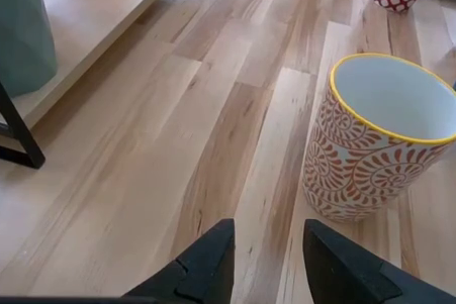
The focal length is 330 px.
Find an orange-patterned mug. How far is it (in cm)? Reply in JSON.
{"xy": [378, 134], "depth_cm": 17.9}
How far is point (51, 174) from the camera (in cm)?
25.7
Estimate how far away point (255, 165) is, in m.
0.29
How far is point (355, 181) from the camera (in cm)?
21.4
